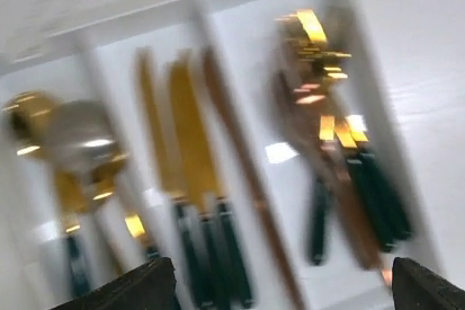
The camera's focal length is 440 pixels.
required lateral move for the tray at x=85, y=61 ... left
the tray distance along gripper axis ... 201 mm
